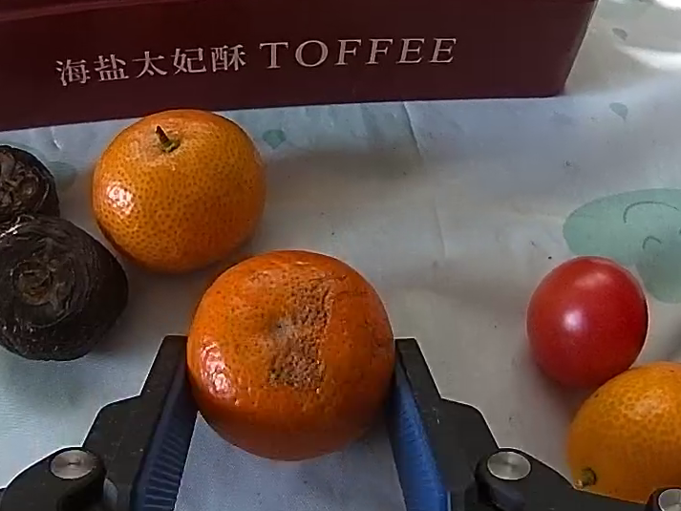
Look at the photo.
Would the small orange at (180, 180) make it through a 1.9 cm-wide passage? no
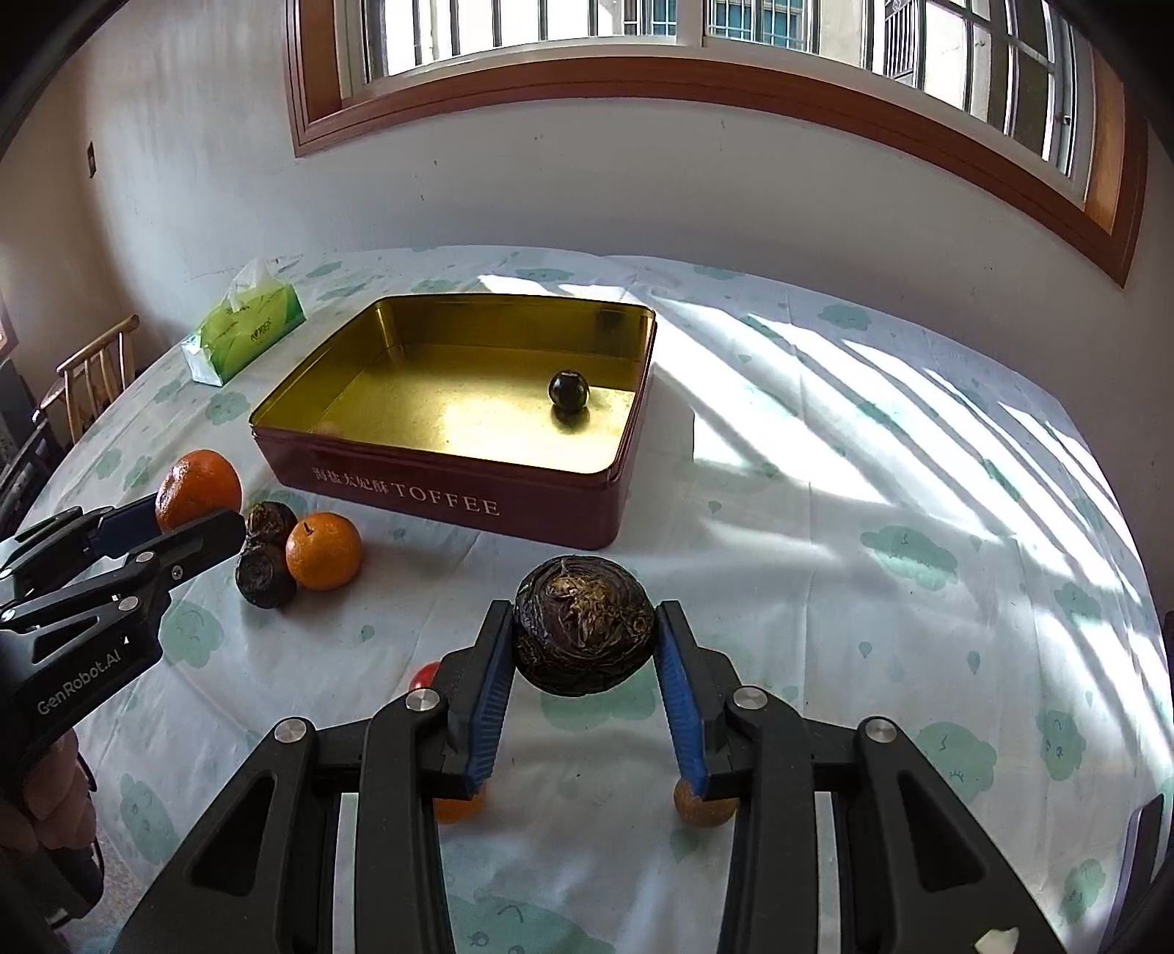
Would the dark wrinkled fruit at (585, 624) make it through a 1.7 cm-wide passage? no
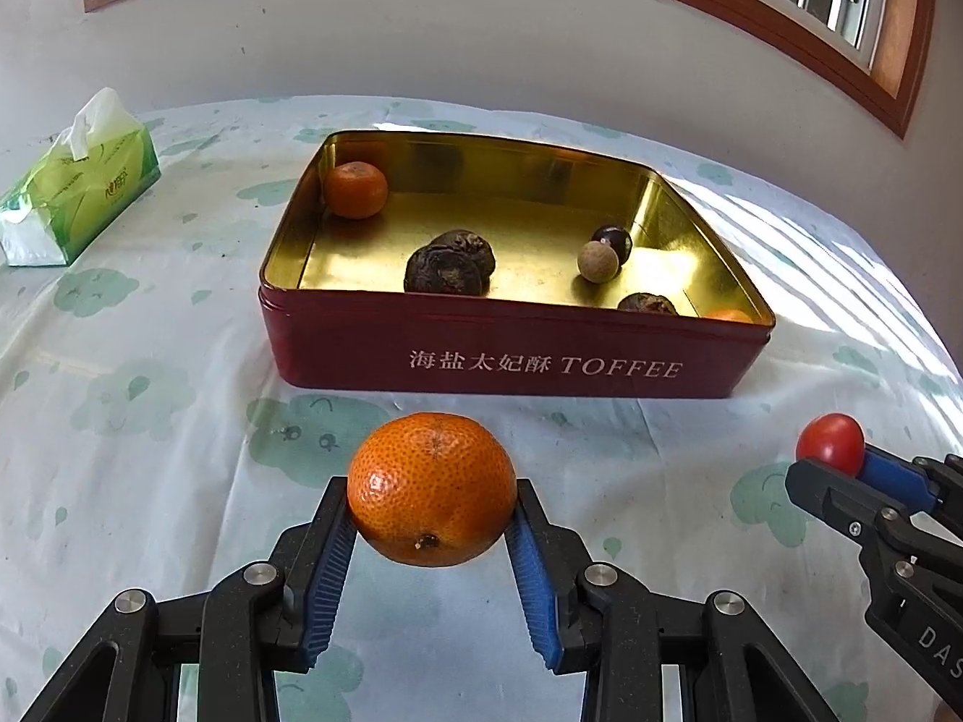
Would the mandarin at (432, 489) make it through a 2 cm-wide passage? no
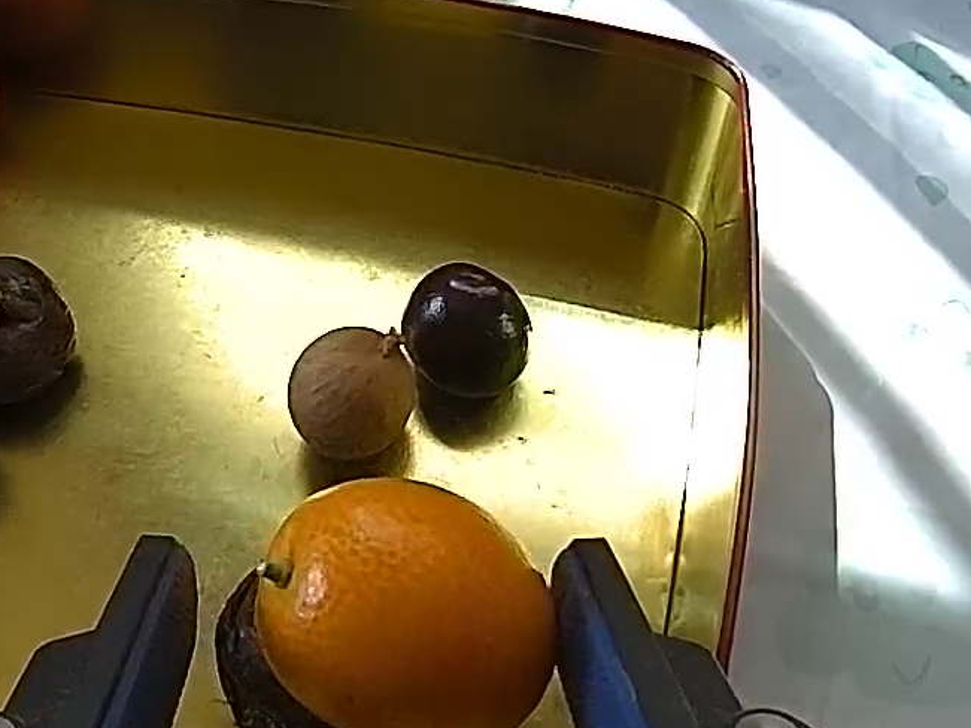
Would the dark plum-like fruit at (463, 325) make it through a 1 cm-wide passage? no
